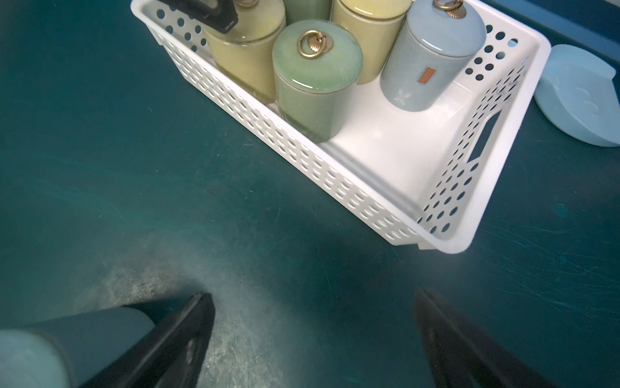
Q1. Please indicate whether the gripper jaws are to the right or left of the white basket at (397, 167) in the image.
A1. Left.

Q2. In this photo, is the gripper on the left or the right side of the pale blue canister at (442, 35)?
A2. Left.

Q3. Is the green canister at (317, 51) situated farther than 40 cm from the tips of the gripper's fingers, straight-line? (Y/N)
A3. N.

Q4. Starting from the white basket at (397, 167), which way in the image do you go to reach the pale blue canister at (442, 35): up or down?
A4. Up.

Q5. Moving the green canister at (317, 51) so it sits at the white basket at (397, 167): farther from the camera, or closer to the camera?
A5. Farther.

